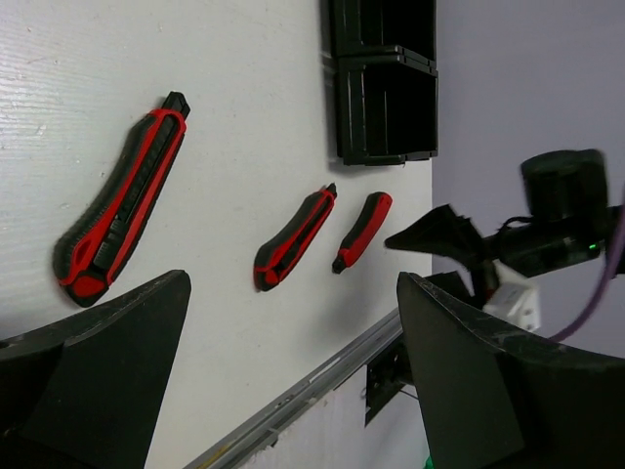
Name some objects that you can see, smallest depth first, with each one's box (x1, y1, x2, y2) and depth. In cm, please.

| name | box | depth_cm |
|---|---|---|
| red black utility knife | [53, 92, 190, 307] | 23.4 |
| red black utility knife | [254, 184, 337, 291] | 37.6 |
| black plastic bin | [331, 0, 436, 66] | 42.4 |
| red black utility knife | [332, 192, 393, 274] | 53.9 |
| black plastic bin | [335, 55, 438, 165] | 57.9 |

